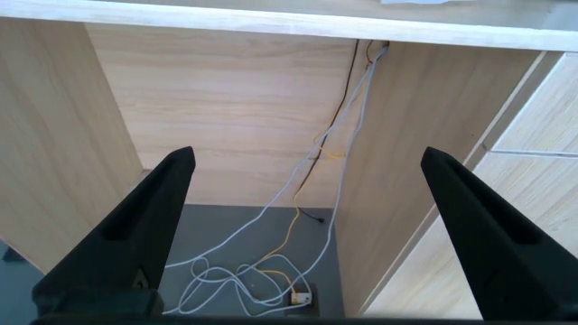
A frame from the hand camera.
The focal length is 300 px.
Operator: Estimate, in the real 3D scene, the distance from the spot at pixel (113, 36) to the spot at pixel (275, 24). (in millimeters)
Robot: Best guess: 693 mm.
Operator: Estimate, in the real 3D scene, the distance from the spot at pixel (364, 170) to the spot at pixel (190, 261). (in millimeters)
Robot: Best guess: 692 mm.
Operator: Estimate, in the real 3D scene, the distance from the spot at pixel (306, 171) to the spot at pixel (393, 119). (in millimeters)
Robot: Best guess: 469 mm.
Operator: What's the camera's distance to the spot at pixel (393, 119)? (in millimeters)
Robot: Depth: 667 mm.
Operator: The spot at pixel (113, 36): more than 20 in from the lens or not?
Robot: Yes
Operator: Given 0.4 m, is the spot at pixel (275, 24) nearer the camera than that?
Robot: Yes
